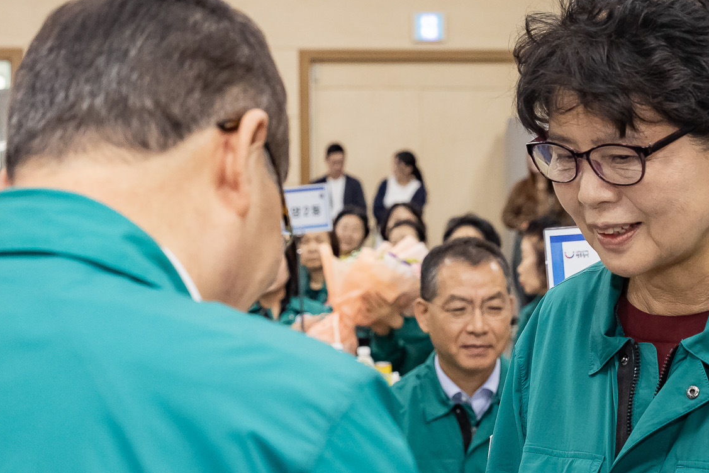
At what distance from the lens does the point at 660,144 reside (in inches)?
54.7

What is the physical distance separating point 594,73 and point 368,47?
8773 mm

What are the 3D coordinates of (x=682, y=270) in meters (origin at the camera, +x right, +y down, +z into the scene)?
(0.40, 0.04, 1.47)

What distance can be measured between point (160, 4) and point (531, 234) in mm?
4381

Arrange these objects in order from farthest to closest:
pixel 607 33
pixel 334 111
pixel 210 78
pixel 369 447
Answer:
pixel 334 111 → pixel 607 33 → pixel 210 78 → pixel 369 447

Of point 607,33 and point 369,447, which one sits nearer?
point 369,447

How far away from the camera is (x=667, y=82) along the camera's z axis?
137cm

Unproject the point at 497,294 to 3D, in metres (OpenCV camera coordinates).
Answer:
(0.37, 0.15, 3.09)

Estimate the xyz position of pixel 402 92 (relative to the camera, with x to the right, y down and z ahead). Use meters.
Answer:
(0.41, -1.20, 10.16)

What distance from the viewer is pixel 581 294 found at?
160 cm

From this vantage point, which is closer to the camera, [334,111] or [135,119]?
[135,119]

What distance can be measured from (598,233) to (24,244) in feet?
2.71

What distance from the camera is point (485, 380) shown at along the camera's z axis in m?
3.07

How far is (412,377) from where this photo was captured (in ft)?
10.1

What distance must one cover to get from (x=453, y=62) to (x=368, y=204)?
1.38 meters

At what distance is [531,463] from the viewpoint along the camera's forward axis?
152 centimetres

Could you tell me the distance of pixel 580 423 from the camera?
4.85 ft

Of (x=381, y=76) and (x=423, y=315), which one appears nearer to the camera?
(x=423, y=315)

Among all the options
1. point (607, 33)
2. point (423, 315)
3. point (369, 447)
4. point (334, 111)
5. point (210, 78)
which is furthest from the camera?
point (334, 111)

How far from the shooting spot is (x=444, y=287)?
10.2 feet

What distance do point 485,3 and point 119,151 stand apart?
9.58 metres

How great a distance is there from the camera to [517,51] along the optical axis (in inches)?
61.1

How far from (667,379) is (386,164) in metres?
8.85
